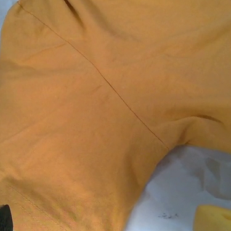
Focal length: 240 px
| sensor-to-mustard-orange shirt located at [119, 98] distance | 188 millimetres |
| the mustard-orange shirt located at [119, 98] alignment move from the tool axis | 14 millimetres to the right and 9 millimetres up |
